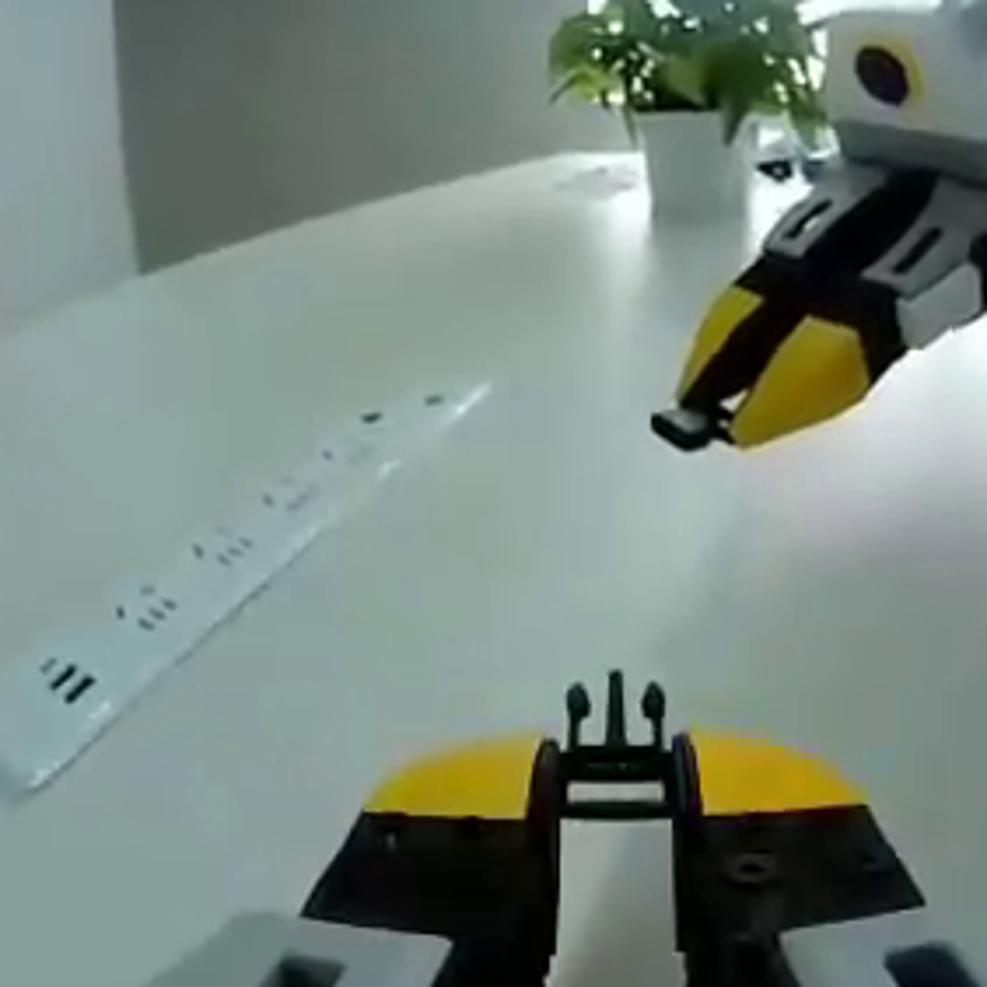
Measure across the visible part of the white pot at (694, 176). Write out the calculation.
Actual size: about 12.3 cm
Edge pixels: (649, 166), (750, 166)
Apparent size = 750 - 649 = 101 px
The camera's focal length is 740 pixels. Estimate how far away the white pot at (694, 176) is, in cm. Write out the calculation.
Depth = focal length * actual size / apparent size = 740 * 12.3 / 101 = 90.1 cm
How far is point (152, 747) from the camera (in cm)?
16.7
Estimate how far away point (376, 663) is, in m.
0.207
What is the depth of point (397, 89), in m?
2.399
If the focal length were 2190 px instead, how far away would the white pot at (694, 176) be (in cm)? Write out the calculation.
Depth = focal length * actual size / apparent size = 2190 * 12.3 / 101 = 266.7 cm
